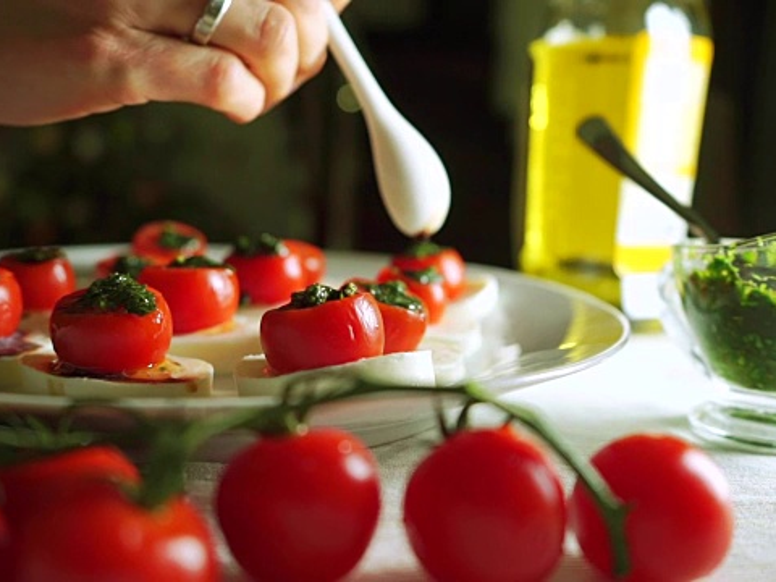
Give me the direct distance from point (x=248, y=464) to the white mozzarella slice at (x=364, y=369).
around 3.8 inches
Is the stuffed cherry tomato at (x=322, y=328) nearer than 30 inches to the camera or not?
yep
quick q: point (x=84, y=97) under 40 inches from the cam?
yep
Could you estimate how far the cherry tomato at (x=60, y=477) is from the camera?
around 13.5 inches
Please compare the white mozzarella slice at (x=364, y=369) and the metal spoon in bowl at (x=637, y=173) and say which is nearer to the camera.
the white mozzarella slice
